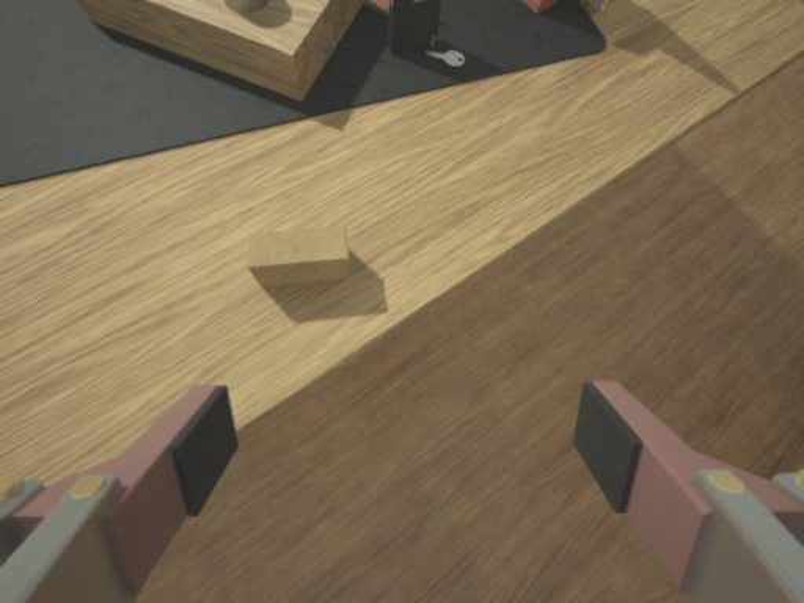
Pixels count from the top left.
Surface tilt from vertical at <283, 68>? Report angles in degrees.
0

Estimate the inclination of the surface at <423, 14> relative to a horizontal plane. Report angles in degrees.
79

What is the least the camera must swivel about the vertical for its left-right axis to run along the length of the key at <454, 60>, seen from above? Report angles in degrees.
12

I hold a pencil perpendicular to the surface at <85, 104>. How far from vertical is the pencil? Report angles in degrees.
0

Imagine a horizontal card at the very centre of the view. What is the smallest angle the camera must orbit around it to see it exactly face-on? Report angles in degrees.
19

